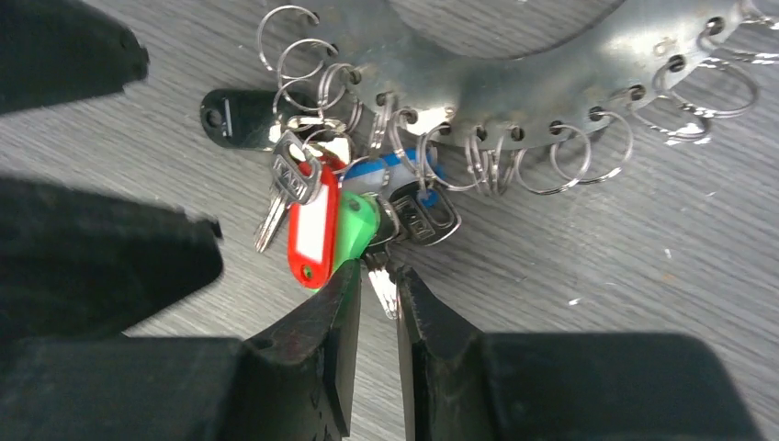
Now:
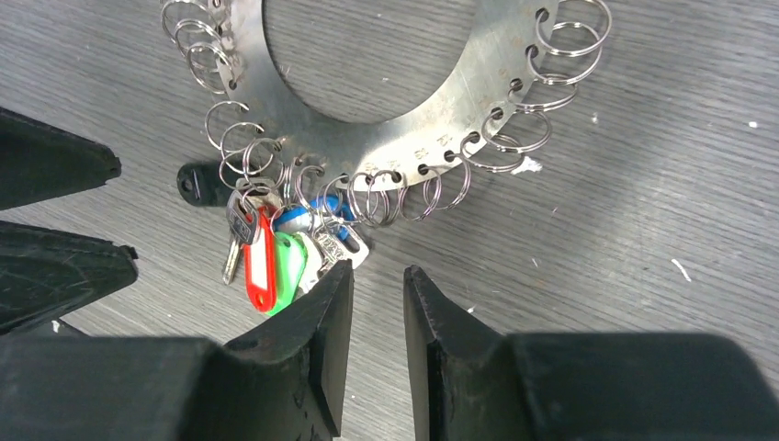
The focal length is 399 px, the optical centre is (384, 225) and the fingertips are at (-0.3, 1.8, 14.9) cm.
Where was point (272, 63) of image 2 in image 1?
out of view
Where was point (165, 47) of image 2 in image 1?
out of view
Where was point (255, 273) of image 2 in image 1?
[303, 239]
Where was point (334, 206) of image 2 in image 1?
[426, 163]
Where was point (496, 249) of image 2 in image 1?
[624, 235]
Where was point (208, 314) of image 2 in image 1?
[227, 283]
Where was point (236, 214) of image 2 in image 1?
[285, 163]
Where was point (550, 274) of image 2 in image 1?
[685, 269]
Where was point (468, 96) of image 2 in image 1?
[641, 35]
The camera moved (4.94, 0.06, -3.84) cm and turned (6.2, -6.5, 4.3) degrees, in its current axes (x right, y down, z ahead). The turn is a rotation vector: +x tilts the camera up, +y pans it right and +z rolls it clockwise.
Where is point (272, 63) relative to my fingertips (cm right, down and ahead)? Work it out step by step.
Match in image 1: out of view, so can't triangulate
Depth ≈ 16.8 cm
Right of the camera = (x - centre x) · depth / focal length = (272 - 384) · 16.8 / 399 = -4.7 cm
Down from the camera = (y - centre y) · depth / focal length = (63 - 225) · 16.8 / 399 = -6.8 cm
From the fingertips = (right, down, depth) - fingertips = (-4.7, -6.8, 16.8) - (-0.3, 1.8, 14.9) = (-4.4, -8.6, 1.9) cm
Between the fingers? no
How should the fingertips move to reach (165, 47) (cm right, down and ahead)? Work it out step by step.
Match in image 1: out of view, so can't triangulate
Depth ≈ 18.4 cm
Right of the camera = (x - centre x) · depth / focal length = (165 - 384) · 18.4 / 399 = -10.1 cm
Down from the camera = (y - centre y) · depth / focal length = (47 - 225) · 18.4 / 399 = -8.2 cm
From the fingertips = (right, down, depth) - fingertips = (-10.1, -8.2, 18.4) - (-0.3, 1.8, 14.9) = (-9.8, -10.0, 3.5) cm
Between the fingers? no
